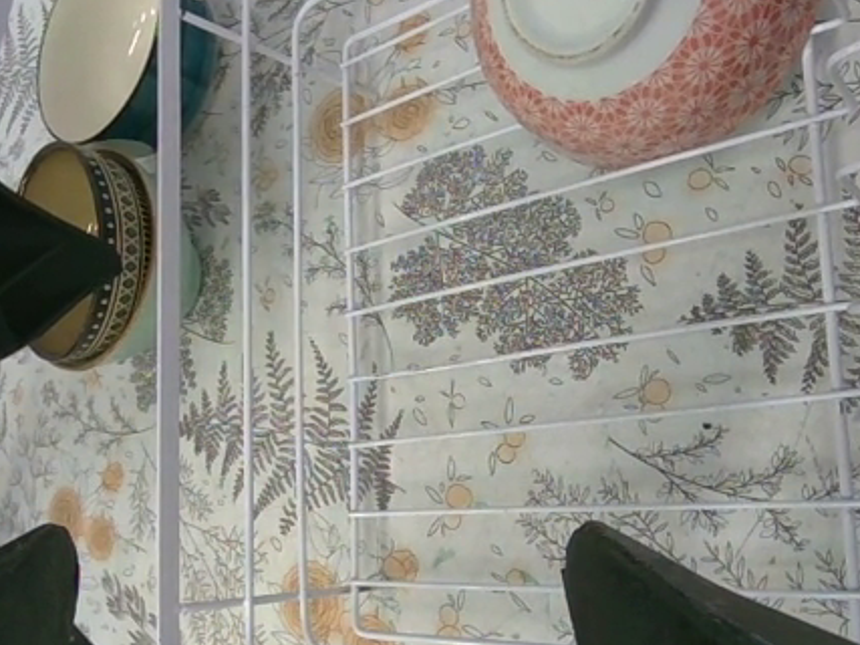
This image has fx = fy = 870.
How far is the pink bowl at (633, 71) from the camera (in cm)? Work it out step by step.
True size ≈ 9.9 cm
Opposite edges: (480, 55), (798, 55)
Apparent size = 798 - 480 = 318 px
Depth = focal length × true size / apparent size = 870 × 9.9 / 318 = 27.1 cm
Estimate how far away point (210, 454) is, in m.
0.481
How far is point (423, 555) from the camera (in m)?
0.388
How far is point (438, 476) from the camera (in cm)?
38.5
